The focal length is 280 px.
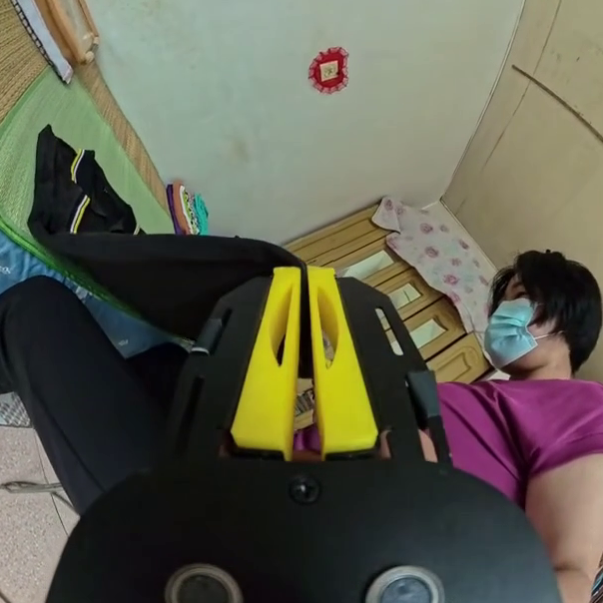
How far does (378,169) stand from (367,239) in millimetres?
739

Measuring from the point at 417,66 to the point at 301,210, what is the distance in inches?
65.71

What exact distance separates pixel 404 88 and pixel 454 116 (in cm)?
93.7

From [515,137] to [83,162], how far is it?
364.7cm

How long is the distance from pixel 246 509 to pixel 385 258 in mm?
2927

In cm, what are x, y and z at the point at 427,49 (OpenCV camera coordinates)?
(98.6, -192.5, 145.7)

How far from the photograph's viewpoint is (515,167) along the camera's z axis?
2.337 meters

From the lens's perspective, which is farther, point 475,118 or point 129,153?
point 475,118

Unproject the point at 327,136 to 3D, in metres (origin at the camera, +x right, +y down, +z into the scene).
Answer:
(0.206, -1.285, 1.933)

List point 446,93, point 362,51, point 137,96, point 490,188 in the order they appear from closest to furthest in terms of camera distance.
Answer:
1. point 137,96
2. point 362,51
3. point 446,93
4. point 490,188

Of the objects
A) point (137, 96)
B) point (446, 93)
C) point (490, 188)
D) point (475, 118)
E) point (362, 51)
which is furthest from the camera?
point (490, 188)

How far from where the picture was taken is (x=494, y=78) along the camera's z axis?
191.1 centimetres

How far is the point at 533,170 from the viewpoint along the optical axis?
2142 mm

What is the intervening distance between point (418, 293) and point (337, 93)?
77.62 inches

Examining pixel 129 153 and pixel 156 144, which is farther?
pixel 156 144

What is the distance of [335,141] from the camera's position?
2.010m

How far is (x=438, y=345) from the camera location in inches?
95.66

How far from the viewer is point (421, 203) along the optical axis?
139.22 inches

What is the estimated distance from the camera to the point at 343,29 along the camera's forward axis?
3.874ft

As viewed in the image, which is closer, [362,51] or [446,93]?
[362,51]

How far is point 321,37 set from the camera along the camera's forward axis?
119.5cm

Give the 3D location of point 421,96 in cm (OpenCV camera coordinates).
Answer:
(105.4, -176.0, 187.1)

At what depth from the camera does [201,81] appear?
118.0 cm
